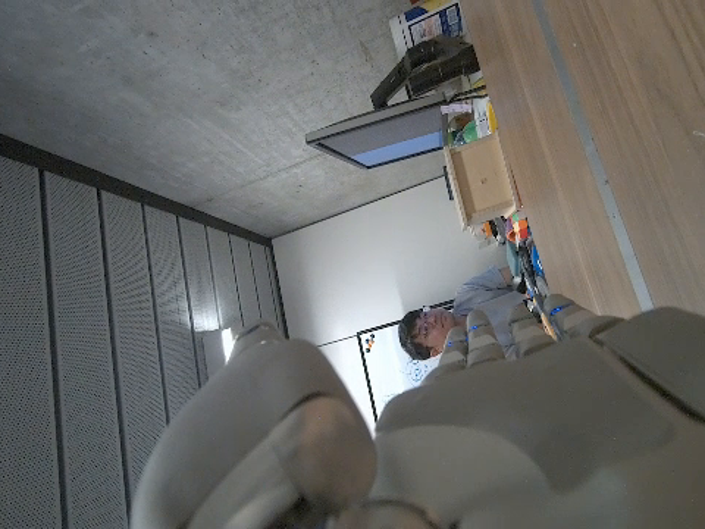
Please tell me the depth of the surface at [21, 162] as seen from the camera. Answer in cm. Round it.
141 centimetres
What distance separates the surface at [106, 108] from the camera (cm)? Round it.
134 centimetres
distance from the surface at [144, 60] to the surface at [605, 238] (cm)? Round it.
141 centimetres
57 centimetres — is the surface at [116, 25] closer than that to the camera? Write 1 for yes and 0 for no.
0
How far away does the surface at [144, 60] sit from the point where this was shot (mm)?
1188 millimetres
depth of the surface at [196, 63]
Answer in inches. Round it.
48 inches
